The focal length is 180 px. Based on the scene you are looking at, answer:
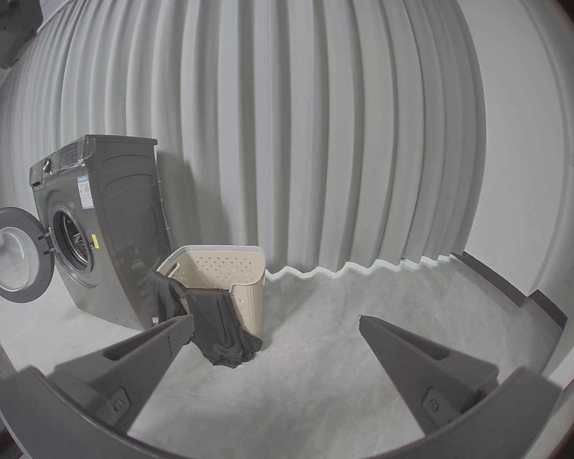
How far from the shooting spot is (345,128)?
0.845 meters

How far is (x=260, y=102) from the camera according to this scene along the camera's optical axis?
0.784 m

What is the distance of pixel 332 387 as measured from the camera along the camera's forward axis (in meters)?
0.490

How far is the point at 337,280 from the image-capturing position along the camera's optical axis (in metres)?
1.083

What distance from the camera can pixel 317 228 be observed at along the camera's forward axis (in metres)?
1.046

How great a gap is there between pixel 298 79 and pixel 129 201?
0.971 metres

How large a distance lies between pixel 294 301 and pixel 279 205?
522 millimetres

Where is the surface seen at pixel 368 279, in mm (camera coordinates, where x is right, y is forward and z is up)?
(530, 1089, -321)

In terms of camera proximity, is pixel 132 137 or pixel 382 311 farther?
pixel 382 311

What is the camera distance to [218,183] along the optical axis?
959mm

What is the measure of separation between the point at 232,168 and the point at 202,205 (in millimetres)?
268

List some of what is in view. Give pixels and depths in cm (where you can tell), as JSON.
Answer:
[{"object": "cream laundry basket", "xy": [218, 266], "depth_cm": 75.1}, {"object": "grey washing machine", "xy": [107, 211], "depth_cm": 43.6}, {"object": "dark skirting board", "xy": [513, 288]}]

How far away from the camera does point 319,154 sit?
88.8 centimetres

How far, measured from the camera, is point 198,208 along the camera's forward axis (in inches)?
36.19

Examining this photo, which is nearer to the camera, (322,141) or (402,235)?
(322,141)

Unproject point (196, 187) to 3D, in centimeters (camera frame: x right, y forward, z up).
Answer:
(-48.4, 87.5, 22.9)

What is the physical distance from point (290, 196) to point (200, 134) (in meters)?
0.591

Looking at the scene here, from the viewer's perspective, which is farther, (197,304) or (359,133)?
(359,133)
